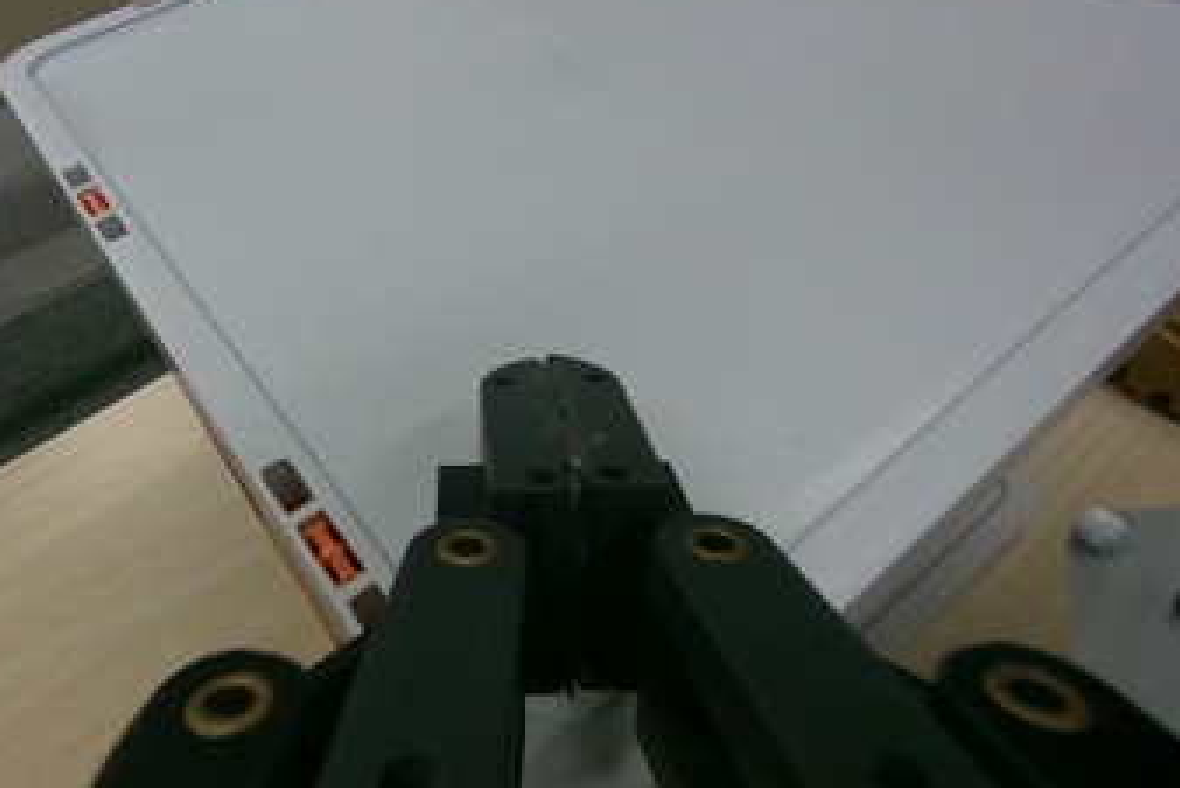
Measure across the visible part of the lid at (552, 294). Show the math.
Real size ≈ 17.9 cm
Opposite edges: (131, 294), (1174, 294)
Size in pixels = 1174 - 131 = 1043 px
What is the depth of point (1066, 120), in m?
0.15
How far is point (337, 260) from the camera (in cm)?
15.1
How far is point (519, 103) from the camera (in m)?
0.18
